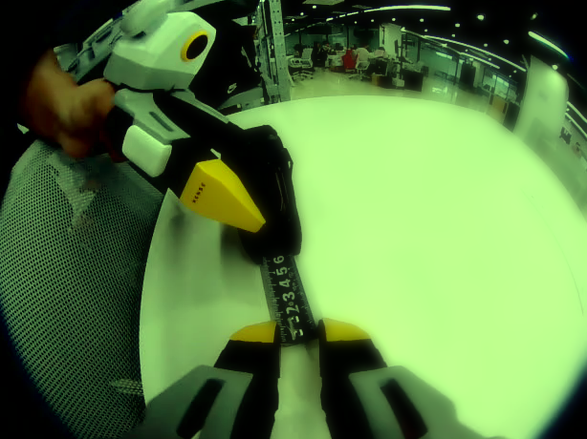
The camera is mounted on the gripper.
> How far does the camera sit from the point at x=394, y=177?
21.2 cm
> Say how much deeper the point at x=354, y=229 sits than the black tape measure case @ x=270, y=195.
4.5 cm
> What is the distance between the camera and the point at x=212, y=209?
10.8 cm
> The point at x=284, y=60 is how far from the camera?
70.4 cm
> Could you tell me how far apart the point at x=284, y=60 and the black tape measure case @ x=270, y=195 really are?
91.3 cm
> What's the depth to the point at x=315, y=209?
19.0 cm
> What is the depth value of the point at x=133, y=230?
18.7 cm
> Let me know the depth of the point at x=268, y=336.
8.3 cm
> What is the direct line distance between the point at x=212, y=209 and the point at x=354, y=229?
11.7 cm
